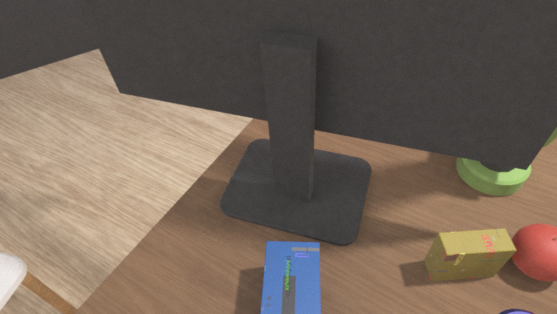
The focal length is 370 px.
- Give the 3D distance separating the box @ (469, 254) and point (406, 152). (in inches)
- 9.5 inches
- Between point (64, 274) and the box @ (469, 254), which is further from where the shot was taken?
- Point (64, 274)
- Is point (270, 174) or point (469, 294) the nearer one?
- Point (469, 294)
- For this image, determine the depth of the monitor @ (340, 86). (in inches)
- 16.9 inches
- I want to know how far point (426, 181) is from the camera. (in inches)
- 23.8 inches
